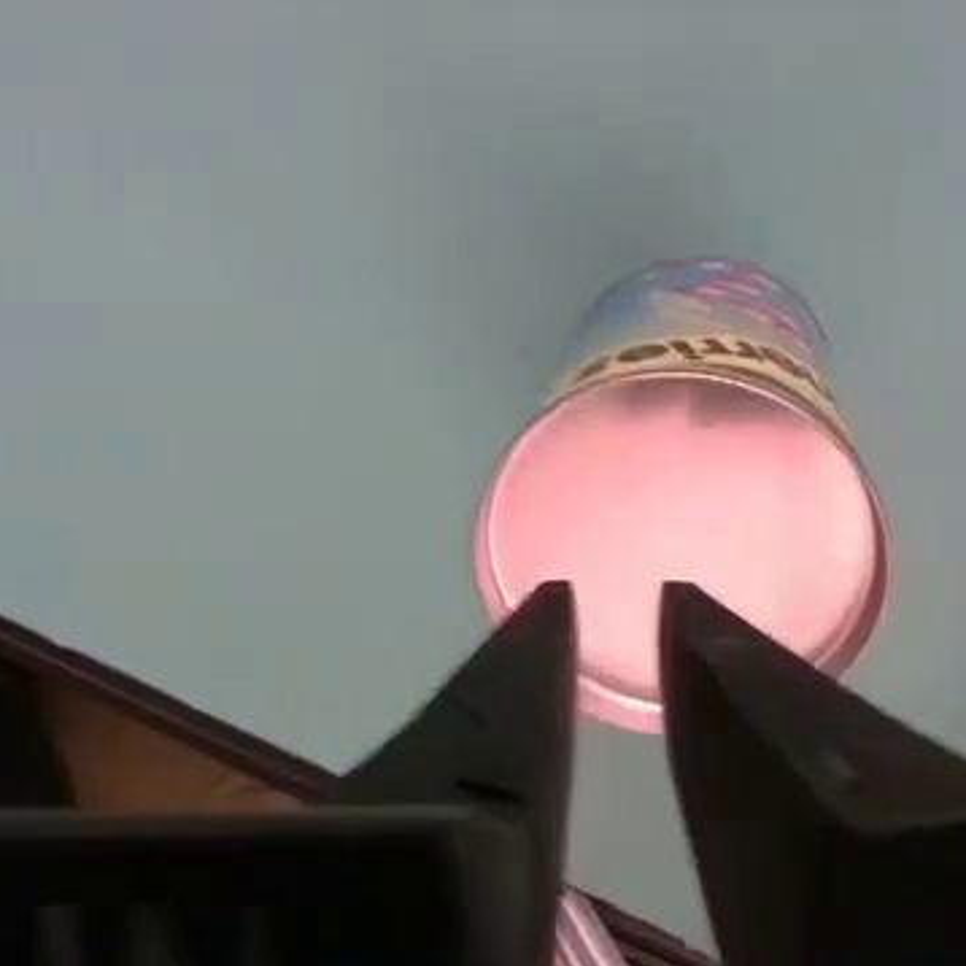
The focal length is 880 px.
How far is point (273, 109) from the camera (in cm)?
22.5
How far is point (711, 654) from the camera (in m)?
0.084
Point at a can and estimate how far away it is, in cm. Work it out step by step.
Position in the image: (678, 473)
Edge pixels: (476, 553), (852, 435)
Apparent size = √((852 − 476)² + (553 − 435)²) = 394 px
Physical size ≈ 6.5 cm
Distance from the camera = focal length × physical size ÷ apparent size = 880 × 6.5 ÷ 394 = 14.5 cm
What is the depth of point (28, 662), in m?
0.329
